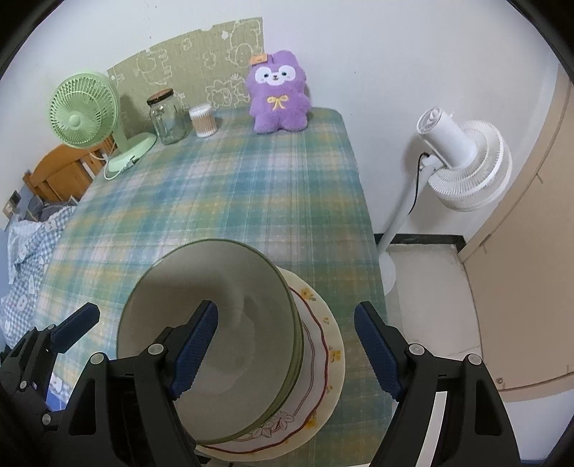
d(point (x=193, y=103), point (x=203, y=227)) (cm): 45.6
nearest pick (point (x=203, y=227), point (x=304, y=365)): point (x=304, y=365)
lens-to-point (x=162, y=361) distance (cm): 6.6
